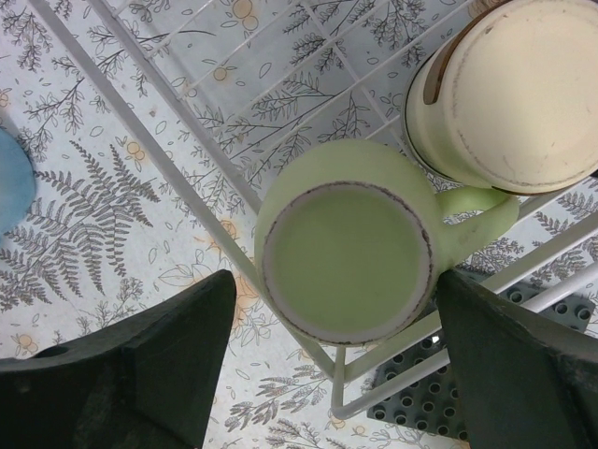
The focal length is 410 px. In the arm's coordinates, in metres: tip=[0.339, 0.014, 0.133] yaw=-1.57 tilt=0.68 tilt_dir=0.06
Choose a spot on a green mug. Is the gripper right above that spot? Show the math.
Green mug: at (357, 243)
Where the gripper would land: (335, 278)
Gap right in the image ≈ 0.008 m
Gap up in the image ≈ 0.020 m
Image right, in the arm's axes = (cos(yaw), sin(yaw)) = (cos(-1.57), sin(-1.57)) = (0.001, -1.000)
Image up, in the arm's axes = (-sin(yaw), cos(yaw)) = (1.000, 0.001)
Move = gap right × image right + gap up × image up = 0.008 × (0.001, -1.000) + 0.020 × (1.000, 0.001) = (0.020, -0.008) m
Goal = tip + move = (0.339, 0.014) + (0.020, -0.008) = (0.359, 0.006) m
Distance to move = √(0.020² + (-0.008)²) = 0.022 m
Lined up (within 0.02 m)? 0.022 ≥ 0.02, so no
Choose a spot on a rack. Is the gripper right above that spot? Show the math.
Rack: at (343, 371)
Where the gripper would land: (335, 278)
Gap right in the image ≈ 0.002 m
Gap up in the image ≈ -0.051 m
Image right, in the arm's axes = (cos(yaw), sin(yaw)) = (cos(-1.57), sin(-1.57)) = (0.001, -1.000)
Image up, in the arm's axes = (-sin(yaw), cos(yaw)) = (1.000, 0.001)
Move = gap right × image right + gap up × image up = 0.002 × (0.001, -1.000) + (-0.051) × (1.000, 0.001) = (-0.051, -0.002) m
Goal = tip + move = (0.339, 0.014) + (-0.051, -0.002) = (0.288, 0.012) m
Distance to move = √((-0.051)² + (-0.002)²) = 0.051 m
Lined up (within 0.02 m)? 0.051 ≥ 0.02, so no
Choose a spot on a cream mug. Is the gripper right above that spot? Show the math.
Cream mug: at (521, 102)
Where the gripper would land: (335, 278)
Gap right in the image ≈ 0.063 m
Gap up in the image ≈ 0.062 m
Image right, in the arm's axes = (cos(yaw), sin(yaw)) = (cos(-1.57), sin(-1.57)) = (0.001, -1.000)
Image up, in the arm's axes = (-sin(yaw), cos(yaw)) = (1.000, 0.001)
Move = gap right × image right + gap up × image up = 0.063 × (0.001, -1.000) + 0.062 × (1.000, 0.001) = (0.062, -0.063) m
Goal = tip + move = (0.339, 0.014) + (0.062, -0.063) = (0.401, -0.049) m
Distance to move = √(0.062² + (-0.063)²) = 0.088 m
Lined up (within 0.02 m)? 0.088 ≥ 0.02, so no
